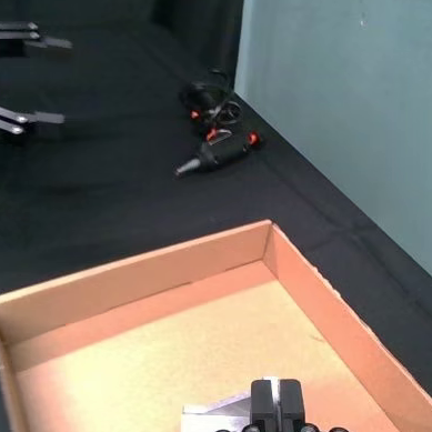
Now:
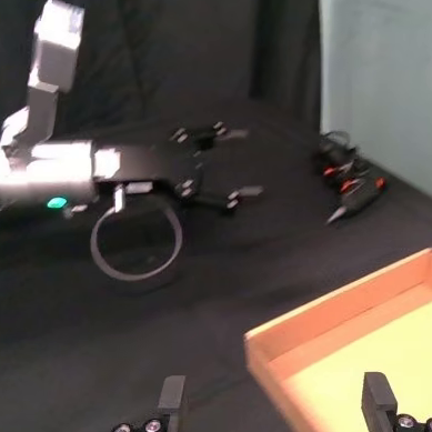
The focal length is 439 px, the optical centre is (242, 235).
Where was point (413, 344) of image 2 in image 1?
[221, 334]
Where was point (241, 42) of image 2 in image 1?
out of view
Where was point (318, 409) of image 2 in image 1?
[65, 408]
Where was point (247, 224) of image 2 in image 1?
[78, 163]
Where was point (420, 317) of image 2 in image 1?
[242, 301]
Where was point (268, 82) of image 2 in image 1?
[179, 12]
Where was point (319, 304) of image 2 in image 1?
[102, 273]
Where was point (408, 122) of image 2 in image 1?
[321, 84]
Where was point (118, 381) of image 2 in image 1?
out of view
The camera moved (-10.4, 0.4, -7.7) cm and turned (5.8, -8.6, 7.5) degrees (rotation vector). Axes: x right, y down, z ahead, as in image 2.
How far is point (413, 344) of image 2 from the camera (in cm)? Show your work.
In image 1: (221, 334)
Lens distortion: small
With the camera's turn undone = (221, 334) rotated by (-5.8, 8.6, -7.5) degrees = (304, 380)
Shift in x = 304 - 413 = -109 px
Pixels from centre = 304 - 242 = 62 px
Depth = (focal length · move right - pixels from centre · move ahead) / shift = (439 · (-10.4) - 62 · (-7.7)) / (-109) = (-4565.6 - (-477.4)) / (-109) = -4088.2 / (-109) = 37.5 cm
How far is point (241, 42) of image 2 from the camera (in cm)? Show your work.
In image 1: out of view, so can't triangulate
Depth by eye ≈ 91.2 cm
